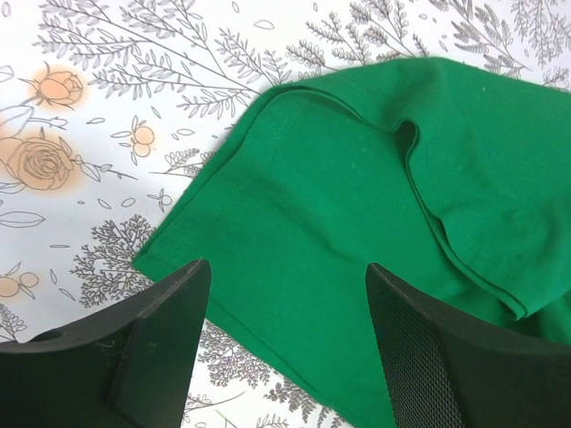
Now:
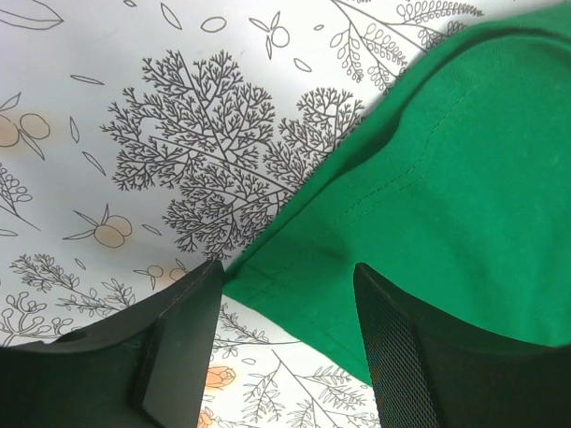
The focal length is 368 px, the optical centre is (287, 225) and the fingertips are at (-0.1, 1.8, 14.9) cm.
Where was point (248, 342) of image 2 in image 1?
[195, 407]
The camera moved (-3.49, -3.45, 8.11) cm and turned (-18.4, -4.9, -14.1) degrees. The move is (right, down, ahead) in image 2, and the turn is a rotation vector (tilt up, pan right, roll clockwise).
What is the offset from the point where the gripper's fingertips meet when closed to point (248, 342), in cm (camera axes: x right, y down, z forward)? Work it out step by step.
Same point in image 1: (195, 407)
Lens distortion: small
With the camera's turn undone = (195, 407) rotated by (18.4, 4.9, 14.1) degrees = (211, 255)
Shift in y = 255 - 342 = -87 px
Pixels from centre = 255 - 225 = 30 px
Depth = (focal length × move down - pixels from centre × move ahead) / shift = (368 × (-3.45) - 30 × 8.11) / (-87) = (-1269.6 - 243.3) / (-87) = -1512.9 / (-87) = 17.4 cm
Right of the camera = (x - centre x) × depth / focal length = (248 - 287) × 17.4 / 368 = -1.8 cm
Down from the camera = (y - centre y) × depth / focal length = (342 - 225) × 17.4 / 368 = 5.5 cm
From the fingertips = (right, down, depth) - fingertips = (-1.8, 5.5, 17.4) - (-0.1, 1.8, 14.9) = (-1.7, 3.7, 2.5) cm
Would closing now pinch that exact spot? no
